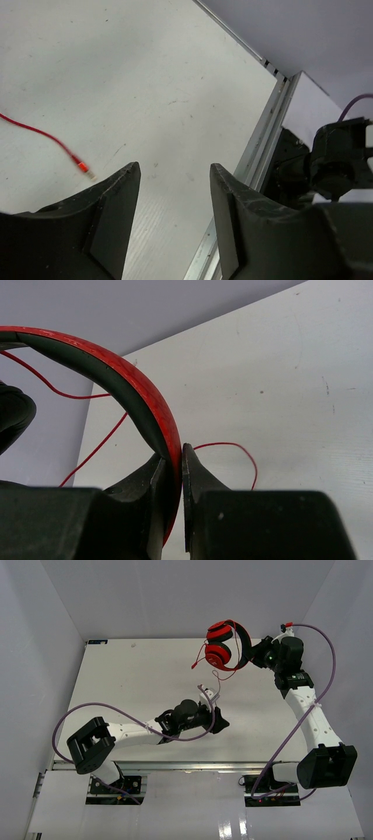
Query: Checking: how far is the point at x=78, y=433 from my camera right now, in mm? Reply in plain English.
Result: About 906 millimeters.
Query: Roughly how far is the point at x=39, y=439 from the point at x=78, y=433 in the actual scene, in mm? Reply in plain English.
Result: 142 millimeters or so.
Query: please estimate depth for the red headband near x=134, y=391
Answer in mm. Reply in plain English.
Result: Approximately 108 millimeters.
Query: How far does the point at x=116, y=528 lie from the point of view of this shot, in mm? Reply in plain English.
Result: Close to 48 millimeters.
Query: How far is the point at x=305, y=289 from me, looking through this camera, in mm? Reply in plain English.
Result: 436 millimeters from the camera.
